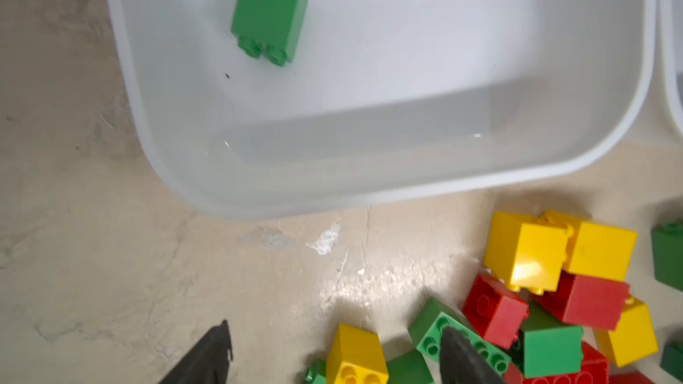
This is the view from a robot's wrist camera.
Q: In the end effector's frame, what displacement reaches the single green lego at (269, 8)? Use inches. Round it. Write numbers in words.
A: One inch left, four inches up and five inches forward
